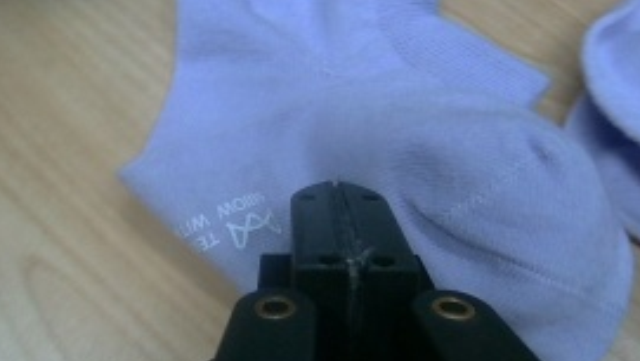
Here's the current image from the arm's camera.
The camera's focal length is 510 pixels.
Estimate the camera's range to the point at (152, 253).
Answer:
113 millimeters, roughly.
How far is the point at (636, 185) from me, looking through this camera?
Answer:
It's about 124 millimeters away.
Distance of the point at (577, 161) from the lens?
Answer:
Around 91 millimeters.
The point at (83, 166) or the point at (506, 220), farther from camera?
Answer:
The more distant is the point at (83, 166).
